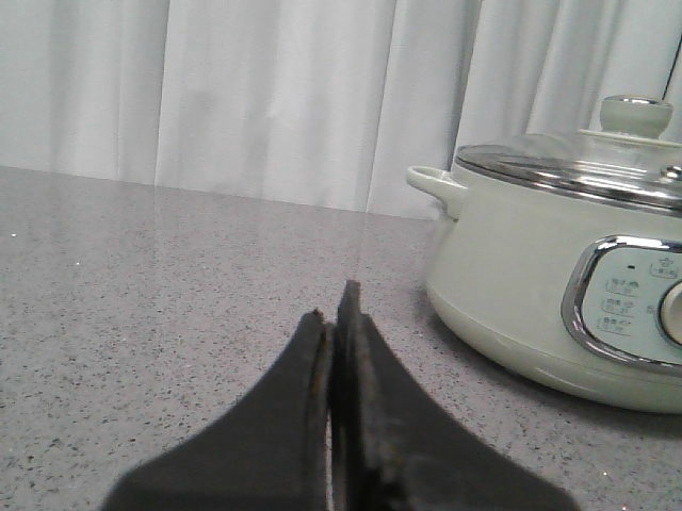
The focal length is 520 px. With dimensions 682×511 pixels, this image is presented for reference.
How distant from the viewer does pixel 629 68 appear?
74.2 cm

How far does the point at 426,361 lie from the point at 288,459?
1.031ft

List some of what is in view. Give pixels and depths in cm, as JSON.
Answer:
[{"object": "pot", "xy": [533, 289], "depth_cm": 31.9}]

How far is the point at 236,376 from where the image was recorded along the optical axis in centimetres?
31.4

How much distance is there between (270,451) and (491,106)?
2.444 feet

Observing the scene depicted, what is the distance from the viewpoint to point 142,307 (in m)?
0.39

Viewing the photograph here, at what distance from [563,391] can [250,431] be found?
30.8cm

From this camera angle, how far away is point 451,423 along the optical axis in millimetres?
75

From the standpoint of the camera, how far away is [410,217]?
0.80 metres

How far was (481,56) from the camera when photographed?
721mm

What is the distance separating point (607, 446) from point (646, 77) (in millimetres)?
633

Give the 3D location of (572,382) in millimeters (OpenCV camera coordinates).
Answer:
(139, 91, 316)

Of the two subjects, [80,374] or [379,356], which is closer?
[379,356]

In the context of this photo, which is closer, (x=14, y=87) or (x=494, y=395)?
(x=494, y=395)

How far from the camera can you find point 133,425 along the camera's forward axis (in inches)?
10.30

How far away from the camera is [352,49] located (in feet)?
2.38

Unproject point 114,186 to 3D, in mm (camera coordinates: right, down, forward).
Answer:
(-322, -64, 743)

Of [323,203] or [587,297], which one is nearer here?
[587,297]
